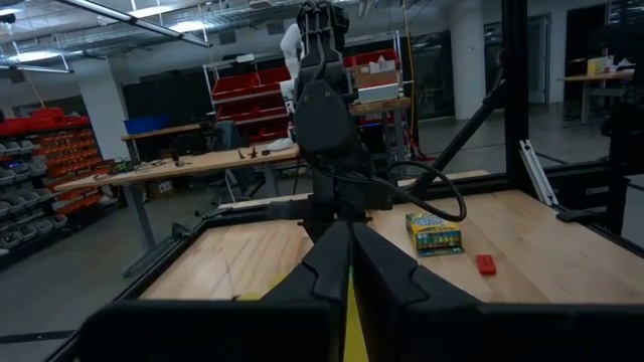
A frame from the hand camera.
Prompt: With respect to the gripper, is the red eraser at (486, 265) located on the left or on the right?
Response: right

Prompt: How much distance separates the camera from the red eraser at (486, 265)?
Response: 452 millimeters

Prompt: vertical offset of the red eraser at (486, 265) from the tool axis in the end effector's frame?
Response: 207 millimeters down

